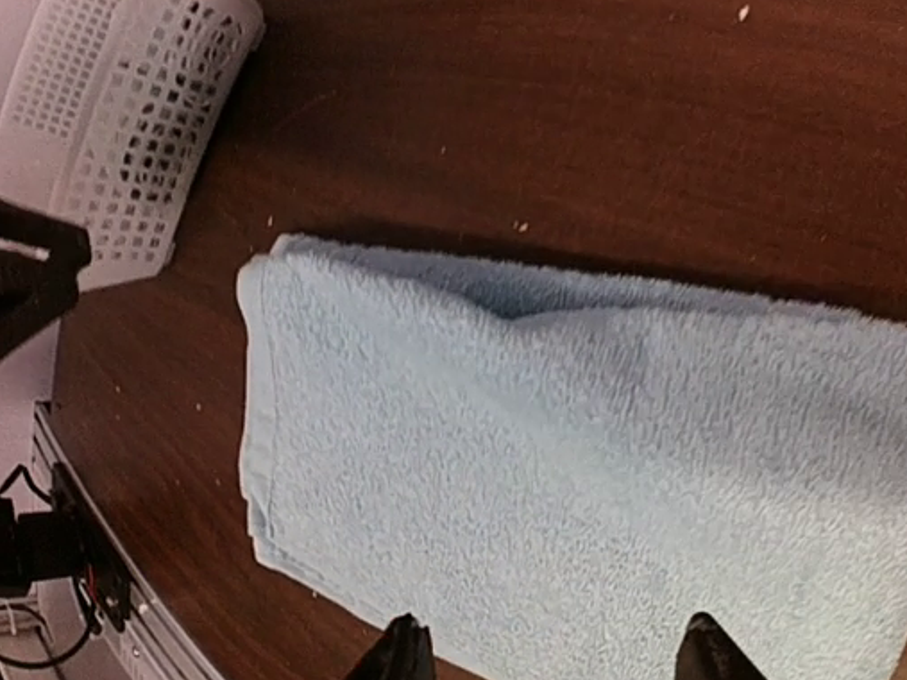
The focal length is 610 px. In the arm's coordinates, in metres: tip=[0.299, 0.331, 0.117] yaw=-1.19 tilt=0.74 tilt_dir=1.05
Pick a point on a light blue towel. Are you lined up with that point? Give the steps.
Light blue towel: pixel (546, 462)
Going straight down, the gripper lands at: (709, 530)
Error right in the picture ≈ -0.057 m
Error up in the picture ≈ 0.022 m
Picture right, in the arm's axes = (cos(yaw), sin(yaw)) = (cos(-1.19), sin(-1.19)) = (0.372, -0.928)
Picture up, in the arm's axes = (-sin(yaw), cos(yaw)) = (0.928, 0.372)
Move = error right × picture right + error up × picture up = -0.057 × (0.372, -0.928) + 0.022 × (0.928, 0.372) = (-0.001, 0.061) m
Goal = tip + move = (0.299, 0.331) + (-0.001, 0.061) = (0.298, 0.392) m
Distance to move = √((-0.001)² + 0.061²) = 0.061 m
Lined up (within 0.02 m)? 0.061 ≥ 0.02, so no
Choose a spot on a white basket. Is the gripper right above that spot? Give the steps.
White basket: pixel (145, 29)
Going straight down, the gripper lands at: (709, 530)
Error right in the picture ≈ -0.242 m
Error up in the picture ≈ 0.234 m
Picture right, in the arm's axes = (cos(yaw), sin(yaw)) = (cos(-1.19), sin(-1.19)) = (0.372, -0.928)
Picture up, in the arm's axes = (-sin(yaw), cos(yaw)) = (0.928, 0.372)
Move = error right × picture right + error up × picture up = -0.242 × (0.372, -0.928) + 0.234 × (0.928, 0.372) = (0.127, 0.312) m
Goal = tip + move = (0.299, 0.331) + (0.127, 0.312) = (0.426, 0.643) m
Distance to move = √(0.127² + 0.312²) = 0.337 m
Lined up (within 0.02 m)? 0.337 ≥ 0.02, so no
